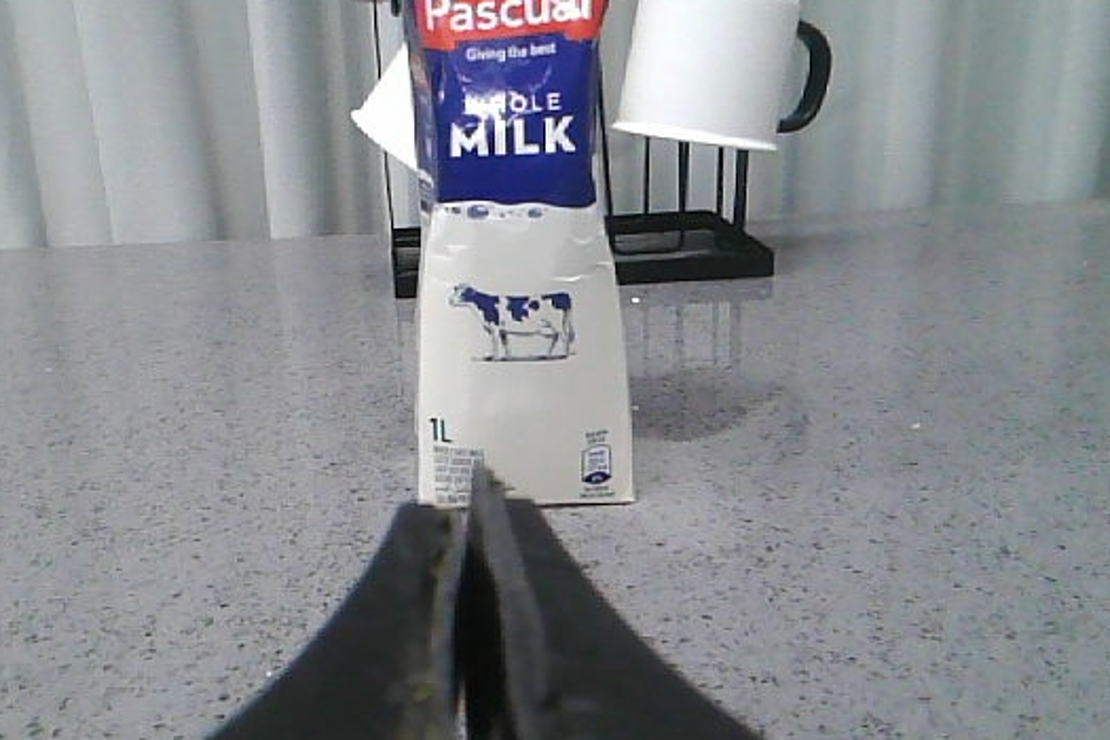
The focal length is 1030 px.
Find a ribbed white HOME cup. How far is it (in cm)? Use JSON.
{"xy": [711, 43], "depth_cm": 54.5}
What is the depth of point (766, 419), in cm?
42.0
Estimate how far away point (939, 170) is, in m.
0.785
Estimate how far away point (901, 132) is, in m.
0.768
